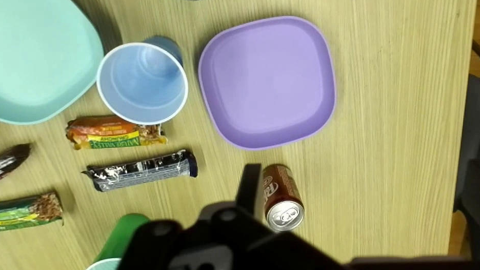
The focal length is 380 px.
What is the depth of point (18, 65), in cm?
48.1
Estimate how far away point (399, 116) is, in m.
0.610
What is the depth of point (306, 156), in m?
0.614
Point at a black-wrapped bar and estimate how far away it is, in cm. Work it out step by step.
Pixel: (141, 169)
Opposite edges: (91, 179), (196, 161)
Apparent size = √((196 − 91)² + (179 − 161)²) = 107 px
Actual size ≈ 15.3 cm
Distance from the camera = focal length × actual size ÷ apparent size = 380 × 15.3 ÷ 107 = 54.3 cm
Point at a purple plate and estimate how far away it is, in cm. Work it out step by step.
Pixel: (270, 81)
Opposite edges: (204, 101), (332, 64)
Apparent size = √((332 − 204)² + (101 − 64)²) = 133 px
Actual size ≈ 18.8 cm
Distance from the camera = focal length × actual size ÷ apparent size = 380 × 18.8 ÷ 133 = 53.7 cm
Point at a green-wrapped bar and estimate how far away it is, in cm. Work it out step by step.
Pixel: (16, 213)
Opposite edges: (9, 199), (15, 229)
Apparent size = √((15 − 9)² + (229 − 199)²) = 31 px
Actual size ≈ 4.4 cm
Distance from the camera = focal length × actual size ÷ apparent size = 380 × 4.4 ÷ 31 = 53.9 cm
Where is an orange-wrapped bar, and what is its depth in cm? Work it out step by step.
Pixel: (116, 132)
Opposite edges: (66, 134), (161, 128)
Apparent size = √((161 − 66)² + (134 − 128)²) = 95 px
Actual size ≈ 12.4 cm
Distance from the camera = focal length × actual size ÷ apparent size = 380 × 12.4 ÷ 95 = 49.6 cm
